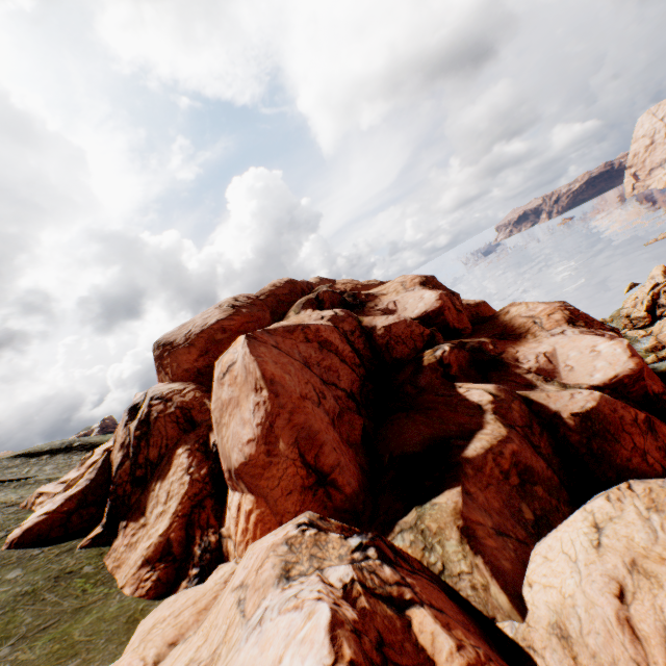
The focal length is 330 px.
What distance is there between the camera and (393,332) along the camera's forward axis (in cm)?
3070

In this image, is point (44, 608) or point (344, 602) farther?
point (44, 608)

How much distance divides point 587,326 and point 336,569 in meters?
31.0

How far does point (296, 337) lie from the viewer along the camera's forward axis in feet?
85.2

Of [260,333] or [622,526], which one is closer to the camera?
[622,526]

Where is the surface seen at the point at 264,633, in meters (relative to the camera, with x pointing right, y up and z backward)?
(-1.63, -7.18, -7.97)

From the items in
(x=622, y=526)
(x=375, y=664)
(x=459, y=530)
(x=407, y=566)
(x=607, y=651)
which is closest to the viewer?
(x=375, y=664)

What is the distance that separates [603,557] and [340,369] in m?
19.6

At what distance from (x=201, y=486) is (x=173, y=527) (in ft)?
9.59

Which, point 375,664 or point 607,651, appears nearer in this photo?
point 375,664

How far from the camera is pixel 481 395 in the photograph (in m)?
22.4

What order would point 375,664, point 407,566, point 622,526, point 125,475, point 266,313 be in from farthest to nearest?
point 266,313 > point 125,475 > point 407,566 > point 622,526 > point 375,664

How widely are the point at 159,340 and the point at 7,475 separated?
45.3m

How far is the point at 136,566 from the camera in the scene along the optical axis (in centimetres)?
2209

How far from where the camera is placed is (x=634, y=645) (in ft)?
24.5

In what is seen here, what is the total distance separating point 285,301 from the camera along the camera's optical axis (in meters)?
40.7

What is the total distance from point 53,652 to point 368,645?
21.2 meters

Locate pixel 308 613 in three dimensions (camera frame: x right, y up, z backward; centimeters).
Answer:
(-53, -603, -716)

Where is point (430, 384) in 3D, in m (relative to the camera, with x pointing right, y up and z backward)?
(7.61, -4.03, -26.03)

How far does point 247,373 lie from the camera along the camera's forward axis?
20.1 m

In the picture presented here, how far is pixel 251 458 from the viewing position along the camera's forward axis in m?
18.5

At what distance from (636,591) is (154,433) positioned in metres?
29.9

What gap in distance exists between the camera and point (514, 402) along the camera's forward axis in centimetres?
2202
